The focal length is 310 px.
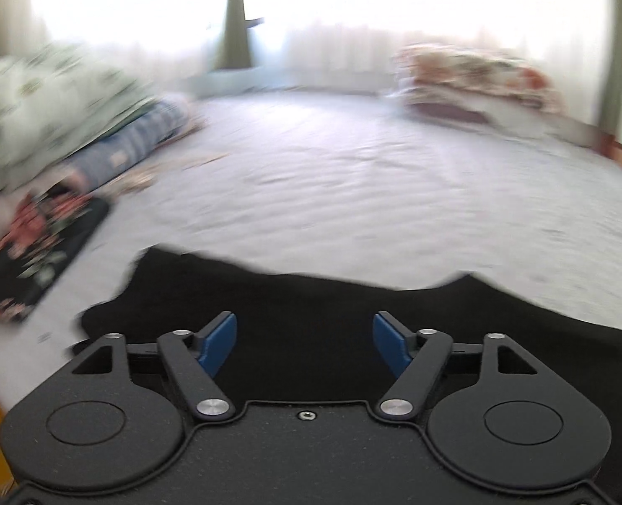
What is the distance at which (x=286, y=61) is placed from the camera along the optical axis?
1520 mm

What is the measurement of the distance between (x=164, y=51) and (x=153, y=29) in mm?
132

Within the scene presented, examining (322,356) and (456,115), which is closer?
(322,356)

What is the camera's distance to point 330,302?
0.286 m

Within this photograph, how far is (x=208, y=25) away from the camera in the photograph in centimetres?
130.4

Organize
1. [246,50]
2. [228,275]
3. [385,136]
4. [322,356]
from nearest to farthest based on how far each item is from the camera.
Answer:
[322,356] < [228,275] < [385,136] < [246,50]

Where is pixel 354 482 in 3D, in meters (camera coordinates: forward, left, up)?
(0.041, -0.007, -0.038)

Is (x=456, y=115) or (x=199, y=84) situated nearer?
(x=456, y=115)

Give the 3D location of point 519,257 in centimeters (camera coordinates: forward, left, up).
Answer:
(38.7, -30.7, -1.0)

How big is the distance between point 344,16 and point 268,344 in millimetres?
1691

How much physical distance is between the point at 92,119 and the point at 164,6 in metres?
0.980

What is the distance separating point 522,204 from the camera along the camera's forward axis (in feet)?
1.749

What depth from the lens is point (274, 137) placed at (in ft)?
2.625

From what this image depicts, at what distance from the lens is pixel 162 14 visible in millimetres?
984

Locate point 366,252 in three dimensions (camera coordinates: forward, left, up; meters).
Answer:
(0.390, -0.070, 0.000)

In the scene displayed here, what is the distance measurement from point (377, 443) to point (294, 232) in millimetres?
382

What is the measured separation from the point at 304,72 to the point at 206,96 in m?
0.572

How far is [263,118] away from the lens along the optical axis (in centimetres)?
100.4

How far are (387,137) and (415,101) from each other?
38.5 cm

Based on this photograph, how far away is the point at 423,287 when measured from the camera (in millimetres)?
338

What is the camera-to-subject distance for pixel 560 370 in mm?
230

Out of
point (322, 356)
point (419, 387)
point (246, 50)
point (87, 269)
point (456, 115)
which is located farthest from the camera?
point (246, 50)

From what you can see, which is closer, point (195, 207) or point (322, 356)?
point (322, 356)
